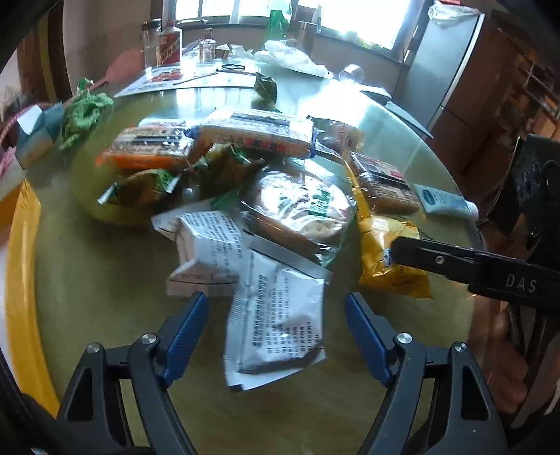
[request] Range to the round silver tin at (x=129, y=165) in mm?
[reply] not found
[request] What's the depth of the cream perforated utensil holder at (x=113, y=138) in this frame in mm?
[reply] no cream perforated utensil holder in view
